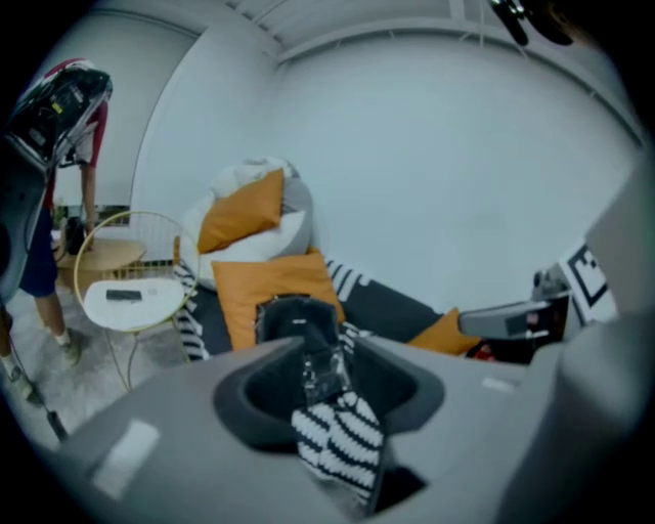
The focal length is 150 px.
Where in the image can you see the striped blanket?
(334,439)

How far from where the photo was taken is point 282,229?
1.997ft

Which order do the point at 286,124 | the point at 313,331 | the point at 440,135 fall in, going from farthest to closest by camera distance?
the point at 286,124
the point at 440,135
the point at 313,331

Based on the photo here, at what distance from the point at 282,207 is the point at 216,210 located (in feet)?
1.197

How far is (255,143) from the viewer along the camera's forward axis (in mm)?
1194

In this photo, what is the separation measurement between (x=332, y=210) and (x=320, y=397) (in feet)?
2.880

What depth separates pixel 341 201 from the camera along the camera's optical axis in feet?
2.829

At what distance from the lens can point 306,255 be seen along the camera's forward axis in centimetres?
69.5

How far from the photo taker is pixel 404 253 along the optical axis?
719 millimetres

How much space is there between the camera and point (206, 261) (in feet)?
2.098

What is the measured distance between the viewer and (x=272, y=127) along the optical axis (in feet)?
3.569

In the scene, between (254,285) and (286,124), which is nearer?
(254,285)

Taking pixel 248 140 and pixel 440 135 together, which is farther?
pixel 248 140

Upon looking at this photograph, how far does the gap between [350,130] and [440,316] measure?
1167 mm

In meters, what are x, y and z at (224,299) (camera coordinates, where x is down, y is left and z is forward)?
(0.114, 0.317, 0.416)

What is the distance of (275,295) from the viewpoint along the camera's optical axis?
49.0cm

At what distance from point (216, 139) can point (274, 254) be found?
58.32 inches

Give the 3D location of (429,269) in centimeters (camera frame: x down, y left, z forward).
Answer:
(3.6, -48.8, 66.6)
